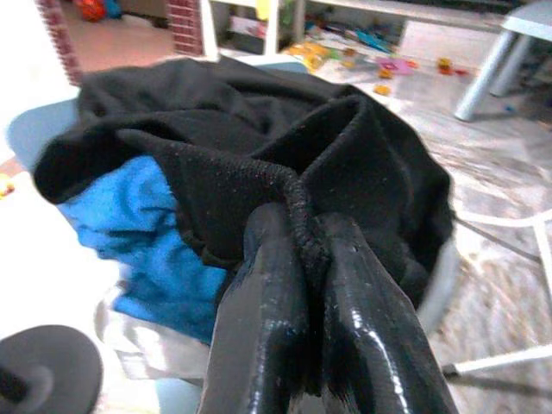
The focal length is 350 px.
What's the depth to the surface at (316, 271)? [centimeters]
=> 7 cm
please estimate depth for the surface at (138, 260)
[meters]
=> 0.25 m
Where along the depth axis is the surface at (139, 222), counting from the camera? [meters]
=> 0.23 m
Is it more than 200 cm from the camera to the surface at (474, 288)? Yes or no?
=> no
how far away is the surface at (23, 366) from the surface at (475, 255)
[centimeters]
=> 122 cm
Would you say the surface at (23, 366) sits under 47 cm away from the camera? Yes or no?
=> no
